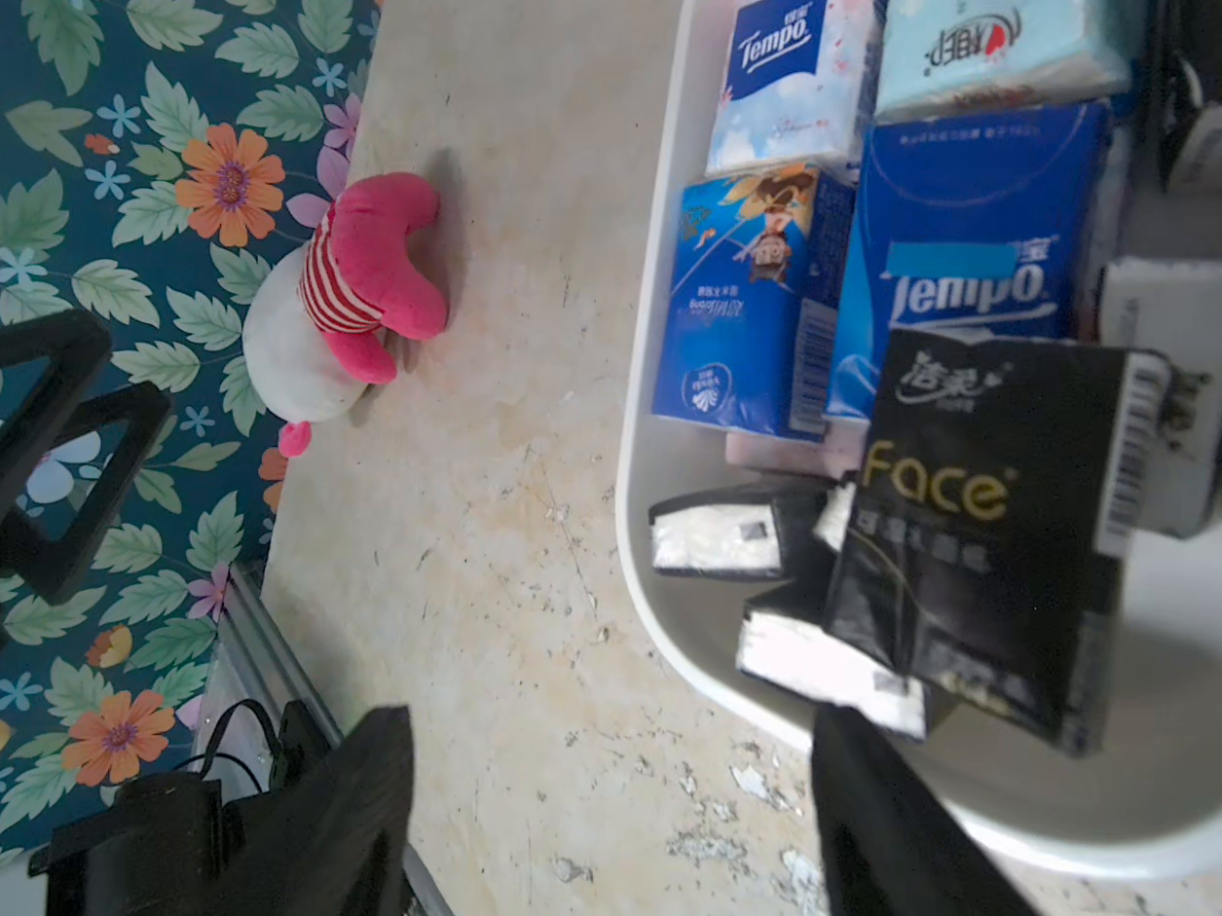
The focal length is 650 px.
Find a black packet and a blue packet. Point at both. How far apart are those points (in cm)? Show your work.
Black packet: at (1013, 430), depth: about 11.8 cm
Blue packet: at (759, 256), depth: about 18.7 cm
Difference across the image: about 4.9 cm
Depth difference = 18.7 - 11.8 = 6.9 cm
Straight-line distance = sqrt(difference across the image^2 + depth difference^2) = sqrt(4.9^2 + 6.9^2) = 8.5 cm
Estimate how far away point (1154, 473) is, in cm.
11.9
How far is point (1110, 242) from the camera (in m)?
0.150
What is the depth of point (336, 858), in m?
0.071
